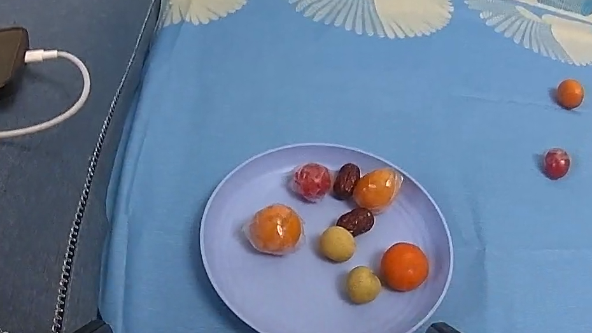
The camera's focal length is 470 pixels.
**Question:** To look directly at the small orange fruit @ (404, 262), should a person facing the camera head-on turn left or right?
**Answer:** left

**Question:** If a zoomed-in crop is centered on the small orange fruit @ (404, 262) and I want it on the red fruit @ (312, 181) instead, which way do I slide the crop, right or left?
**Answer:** left

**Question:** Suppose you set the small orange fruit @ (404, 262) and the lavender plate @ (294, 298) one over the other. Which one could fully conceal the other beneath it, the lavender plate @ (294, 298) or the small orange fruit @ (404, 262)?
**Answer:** the lavender plate

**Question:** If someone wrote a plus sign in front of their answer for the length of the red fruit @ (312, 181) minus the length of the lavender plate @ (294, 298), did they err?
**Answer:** yes

